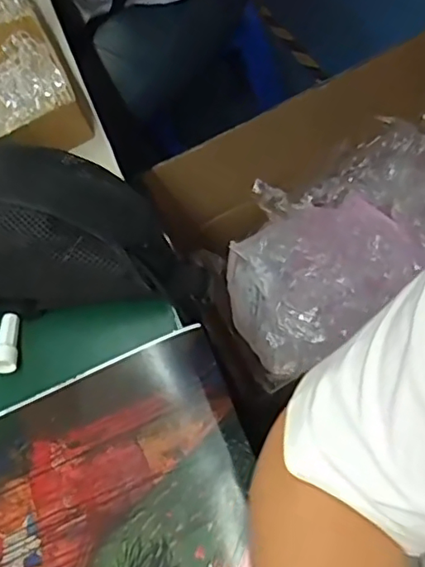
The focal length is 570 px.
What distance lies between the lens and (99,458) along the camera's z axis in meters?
0.43

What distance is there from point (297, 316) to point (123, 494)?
18.17 inches

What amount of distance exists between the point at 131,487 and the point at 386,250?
1.885 feet

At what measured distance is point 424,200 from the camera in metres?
0.84

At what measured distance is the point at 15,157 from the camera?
48.4cm

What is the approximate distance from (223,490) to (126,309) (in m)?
0.17

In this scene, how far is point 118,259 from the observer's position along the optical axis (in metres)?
0.46

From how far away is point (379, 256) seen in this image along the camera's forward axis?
33.59 inches

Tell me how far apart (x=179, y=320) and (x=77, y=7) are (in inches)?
31.36

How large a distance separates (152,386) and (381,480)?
0.21 meters

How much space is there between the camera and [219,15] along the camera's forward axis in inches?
39.10

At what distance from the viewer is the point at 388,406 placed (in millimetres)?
266

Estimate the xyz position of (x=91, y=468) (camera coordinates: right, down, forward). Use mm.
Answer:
(-88, 131, 430)

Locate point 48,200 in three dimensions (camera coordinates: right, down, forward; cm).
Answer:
(-13.0, -6.8, 44.3)

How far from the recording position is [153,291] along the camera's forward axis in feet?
1.53

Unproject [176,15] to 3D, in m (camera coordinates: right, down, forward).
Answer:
(-0.063, -0.477, 0.956)

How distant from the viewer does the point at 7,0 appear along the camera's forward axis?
27.91 inches
